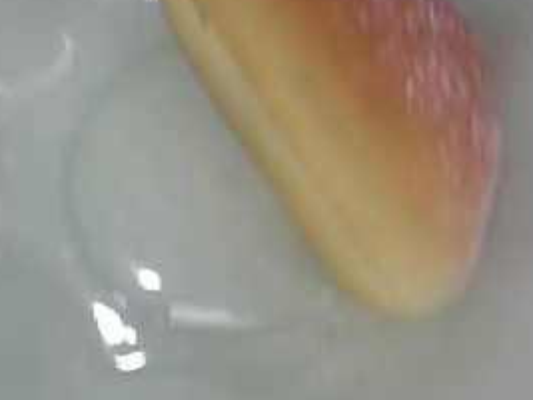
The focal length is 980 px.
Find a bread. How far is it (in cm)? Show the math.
Position in the image: (338, 103)
Opposite edges: (252, 155), (461, 18)
Size in pixels = √((461 - 252)² + (155 - 18)²) = 250 px
Real size ≈ 6.0 cm
Distance = focal length × real size / size in pixels = 980 × 6.0 / 250 = 23.5 cm
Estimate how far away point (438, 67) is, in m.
0.230
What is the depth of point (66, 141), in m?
0.280
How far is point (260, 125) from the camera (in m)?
0.235
